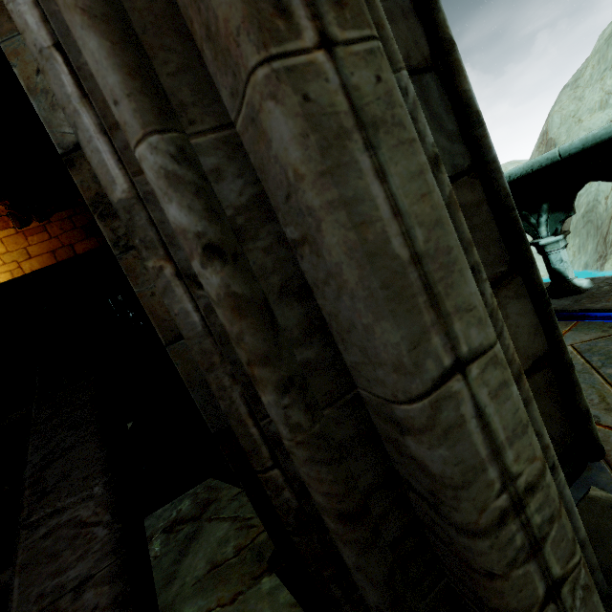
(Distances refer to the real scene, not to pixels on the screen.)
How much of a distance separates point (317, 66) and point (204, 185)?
0.80ft

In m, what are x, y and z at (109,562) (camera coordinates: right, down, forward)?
(-0.65, 0.85, 1.01)

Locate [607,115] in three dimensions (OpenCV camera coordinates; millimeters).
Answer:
(17470, -11047, 17719)

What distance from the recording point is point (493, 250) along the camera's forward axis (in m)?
1.29

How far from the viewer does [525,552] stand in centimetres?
54

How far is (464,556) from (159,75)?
0.98 m

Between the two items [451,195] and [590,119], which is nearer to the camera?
[451,195]

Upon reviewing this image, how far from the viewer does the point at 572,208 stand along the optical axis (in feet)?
8.61

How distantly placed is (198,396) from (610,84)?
27957 millimetres

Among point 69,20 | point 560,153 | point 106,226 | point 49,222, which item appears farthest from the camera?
point 49,222

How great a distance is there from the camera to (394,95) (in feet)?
1.58

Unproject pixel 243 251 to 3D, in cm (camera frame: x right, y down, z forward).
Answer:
(-11, -9, 53)

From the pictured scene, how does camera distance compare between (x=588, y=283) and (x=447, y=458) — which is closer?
(x=447, y=458)

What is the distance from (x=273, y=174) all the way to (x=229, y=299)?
0.22 m

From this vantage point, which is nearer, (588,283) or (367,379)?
(367,379)

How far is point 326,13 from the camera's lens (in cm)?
44

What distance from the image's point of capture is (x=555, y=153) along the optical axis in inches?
94.9

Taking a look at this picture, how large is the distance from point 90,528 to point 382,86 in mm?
1570

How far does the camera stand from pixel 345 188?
446mm

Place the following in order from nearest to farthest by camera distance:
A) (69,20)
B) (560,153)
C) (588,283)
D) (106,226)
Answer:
1. (69,20)
2. (106,226)
3. (560,153)
4. (588,283)

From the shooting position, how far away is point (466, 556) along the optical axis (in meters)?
0.54

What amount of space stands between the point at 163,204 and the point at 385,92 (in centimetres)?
39

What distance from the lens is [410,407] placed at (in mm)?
485
